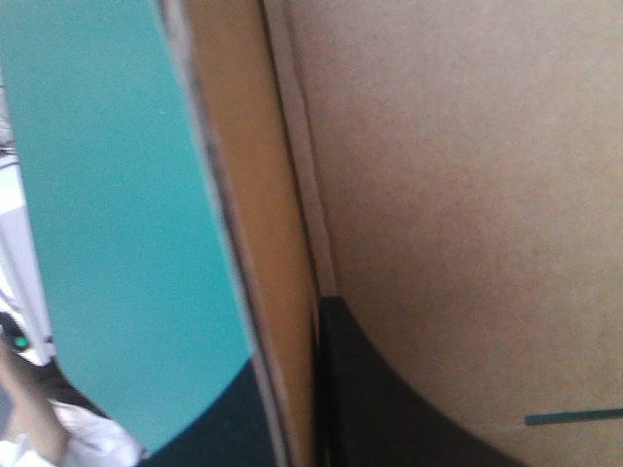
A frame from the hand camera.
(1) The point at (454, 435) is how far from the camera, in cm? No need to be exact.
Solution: Approx. 6 centimetres
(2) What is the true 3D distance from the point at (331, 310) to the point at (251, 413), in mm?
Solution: Approx. 40 millimetres
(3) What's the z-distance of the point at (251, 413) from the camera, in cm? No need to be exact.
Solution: Approx. 7 centimetres
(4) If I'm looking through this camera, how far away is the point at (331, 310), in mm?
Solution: Approx. 108 millimetres
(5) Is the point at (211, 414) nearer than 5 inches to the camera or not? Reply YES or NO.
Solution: YES
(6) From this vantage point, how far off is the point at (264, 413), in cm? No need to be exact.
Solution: Approx. 7 centimetres
